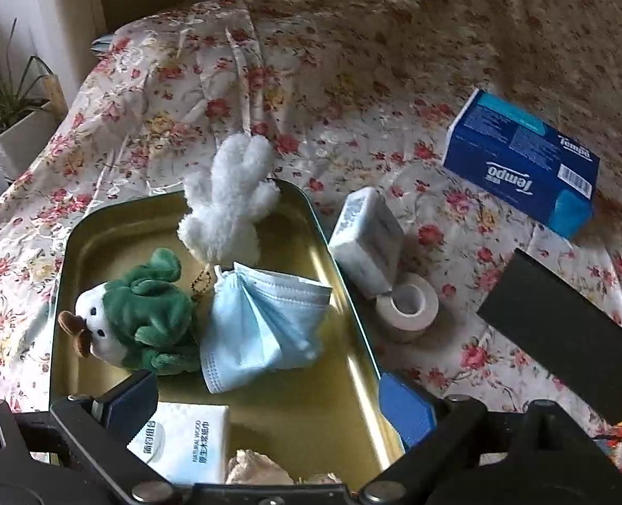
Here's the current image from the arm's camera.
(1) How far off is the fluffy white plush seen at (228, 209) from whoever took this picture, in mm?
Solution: About 291 mm.
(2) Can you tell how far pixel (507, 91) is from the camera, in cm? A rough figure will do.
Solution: About 52 cm.
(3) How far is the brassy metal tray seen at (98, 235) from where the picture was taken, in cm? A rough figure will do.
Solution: About 31 cm.
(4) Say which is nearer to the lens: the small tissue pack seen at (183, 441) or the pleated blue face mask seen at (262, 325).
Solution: The small tissue pack.
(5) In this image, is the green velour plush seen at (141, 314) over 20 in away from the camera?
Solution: No.
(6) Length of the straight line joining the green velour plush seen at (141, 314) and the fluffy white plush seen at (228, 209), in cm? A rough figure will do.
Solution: About 11 cm.
